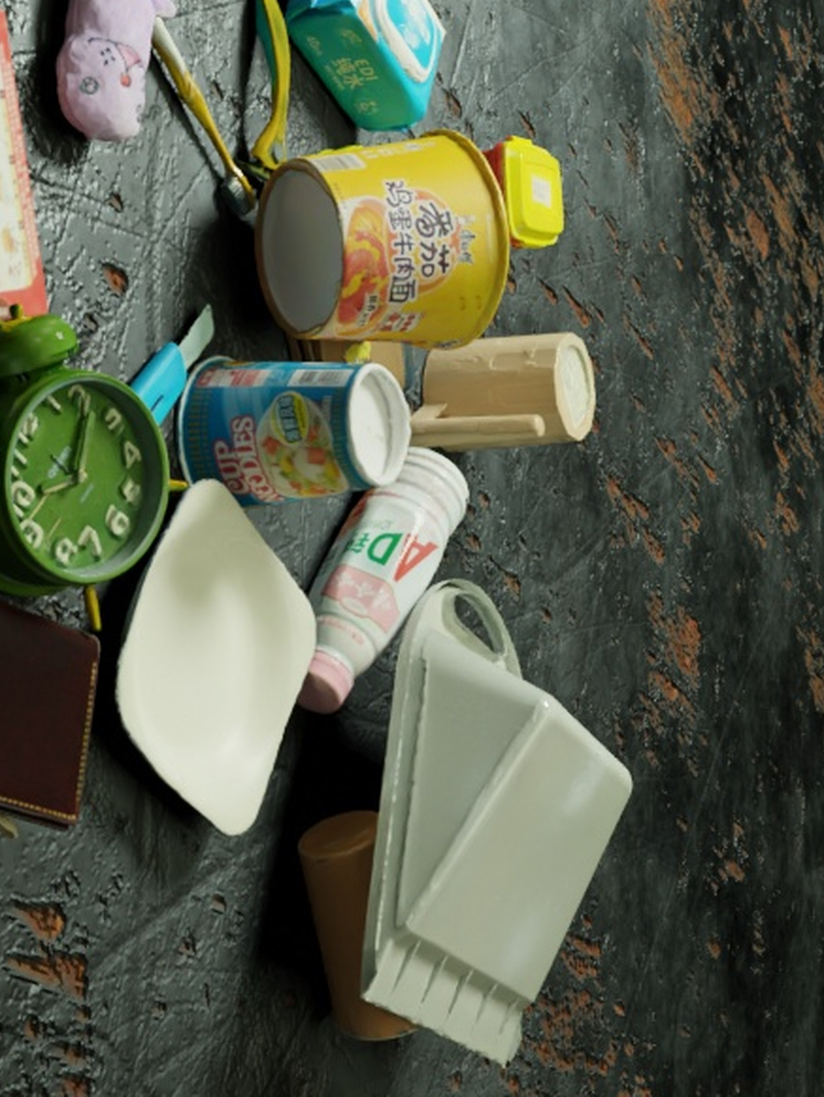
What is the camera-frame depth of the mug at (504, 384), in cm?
125.5
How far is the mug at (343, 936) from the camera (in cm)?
107.9
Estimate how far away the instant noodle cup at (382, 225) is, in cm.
105.5
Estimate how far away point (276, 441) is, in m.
0.953
